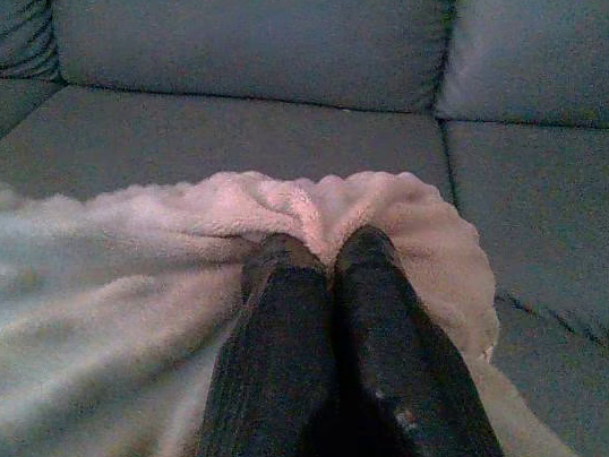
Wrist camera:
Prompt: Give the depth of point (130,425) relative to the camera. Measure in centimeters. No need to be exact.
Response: roughly 8 cm

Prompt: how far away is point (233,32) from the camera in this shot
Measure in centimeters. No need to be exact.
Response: roughly 55 cm

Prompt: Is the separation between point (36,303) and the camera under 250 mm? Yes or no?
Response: yes

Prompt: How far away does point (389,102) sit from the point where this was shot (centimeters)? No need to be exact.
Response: roughly 58 cm

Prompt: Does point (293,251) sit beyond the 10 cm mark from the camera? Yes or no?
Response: no

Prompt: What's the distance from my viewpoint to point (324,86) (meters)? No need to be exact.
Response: roughly 0.57 m

